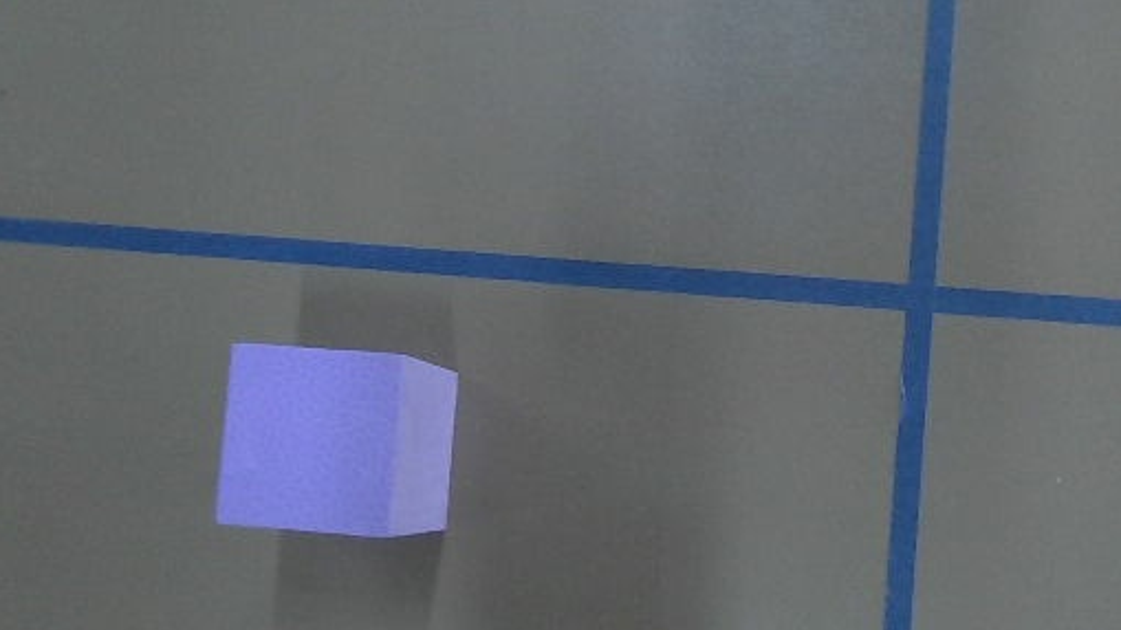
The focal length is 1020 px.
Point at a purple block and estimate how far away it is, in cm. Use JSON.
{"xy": [335, 448], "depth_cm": 33.7}
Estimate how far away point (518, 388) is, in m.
0.395
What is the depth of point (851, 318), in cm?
38.6
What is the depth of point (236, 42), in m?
0.416
